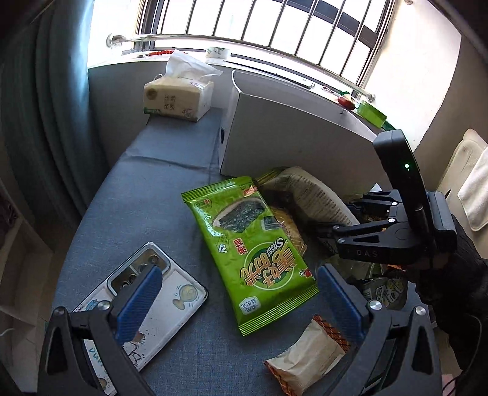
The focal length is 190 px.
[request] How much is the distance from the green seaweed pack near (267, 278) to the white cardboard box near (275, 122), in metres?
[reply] 0.169 m
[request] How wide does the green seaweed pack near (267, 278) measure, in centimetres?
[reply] 6.7 cm
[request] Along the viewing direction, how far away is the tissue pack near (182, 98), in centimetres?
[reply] 31.1 cm
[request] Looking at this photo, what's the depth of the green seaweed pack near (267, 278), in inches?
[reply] 5.8 in
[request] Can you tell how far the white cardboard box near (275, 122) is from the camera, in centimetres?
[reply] 20.0 cm
